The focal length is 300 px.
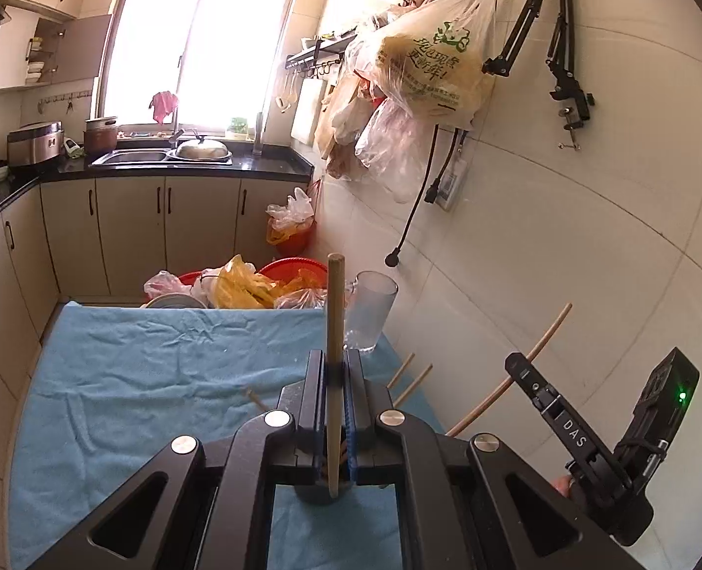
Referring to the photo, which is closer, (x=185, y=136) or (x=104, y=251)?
(x=104, y=251)

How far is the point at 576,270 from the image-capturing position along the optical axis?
14.78 inches

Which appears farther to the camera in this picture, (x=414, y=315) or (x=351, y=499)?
(x=414, y=315)

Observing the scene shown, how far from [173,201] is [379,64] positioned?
1152 mm

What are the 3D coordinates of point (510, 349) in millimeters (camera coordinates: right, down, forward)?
(293, 117, 491)

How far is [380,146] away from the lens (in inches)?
25.85

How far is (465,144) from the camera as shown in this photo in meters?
0.57

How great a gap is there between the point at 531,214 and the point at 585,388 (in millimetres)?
303

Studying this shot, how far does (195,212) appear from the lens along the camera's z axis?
1279 millimetres

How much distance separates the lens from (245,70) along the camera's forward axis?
1.44m

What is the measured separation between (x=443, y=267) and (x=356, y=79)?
669 millimetres

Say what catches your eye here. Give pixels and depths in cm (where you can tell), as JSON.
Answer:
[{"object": "pale wooden chopstick", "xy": [334, 346]}, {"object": "wrinkled blue cloth", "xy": [149, 366], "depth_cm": 41.1}]

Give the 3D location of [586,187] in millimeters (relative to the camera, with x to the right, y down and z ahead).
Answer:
(366, -147, 346)

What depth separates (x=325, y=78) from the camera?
48.27 inches

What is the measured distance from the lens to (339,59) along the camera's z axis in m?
1.07

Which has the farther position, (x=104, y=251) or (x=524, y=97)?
(x=104, y=251)

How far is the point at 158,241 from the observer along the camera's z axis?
4.176 ft

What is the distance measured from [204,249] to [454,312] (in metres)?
1.26
